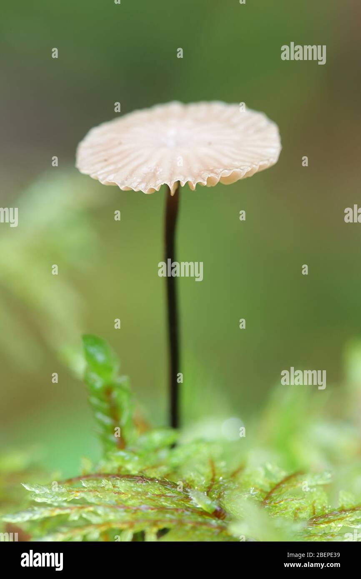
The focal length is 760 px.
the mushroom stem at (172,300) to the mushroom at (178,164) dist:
0.7 cm.
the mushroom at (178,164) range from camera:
3.5 cm.
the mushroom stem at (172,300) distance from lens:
3.8 cm.
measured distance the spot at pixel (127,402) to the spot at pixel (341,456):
1.6 cm.
